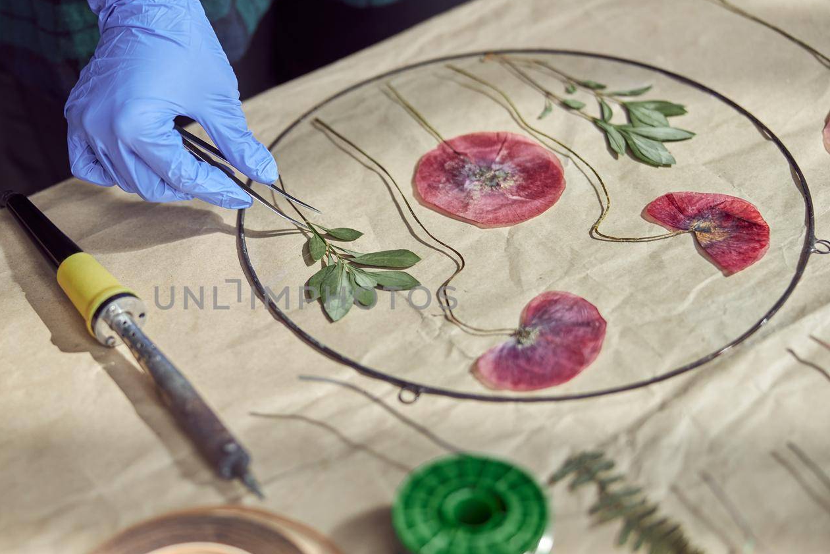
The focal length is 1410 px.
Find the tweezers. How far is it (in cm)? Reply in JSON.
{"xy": [224, 166], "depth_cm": 75.1}
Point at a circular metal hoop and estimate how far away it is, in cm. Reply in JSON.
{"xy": [532, 398], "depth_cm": 62.9}
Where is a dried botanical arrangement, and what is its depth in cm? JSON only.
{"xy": [619, 135], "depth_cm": 74.6}
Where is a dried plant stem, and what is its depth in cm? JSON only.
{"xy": [565, 152], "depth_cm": 74.2}
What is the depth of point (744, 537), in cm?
57.5
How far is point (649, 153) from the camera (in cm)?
73.0
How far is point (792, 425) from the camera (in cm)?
60.9
